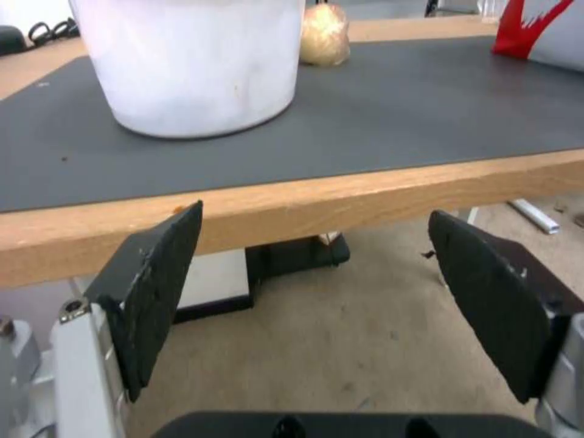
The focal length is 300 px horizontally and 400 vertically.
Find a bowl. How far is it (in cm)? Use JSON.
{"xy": [195, 67], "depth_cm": 21.0}
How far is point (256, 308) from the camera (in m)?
1.13
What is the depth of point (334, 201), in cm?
19.8
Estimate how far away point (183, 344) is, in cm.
103.5
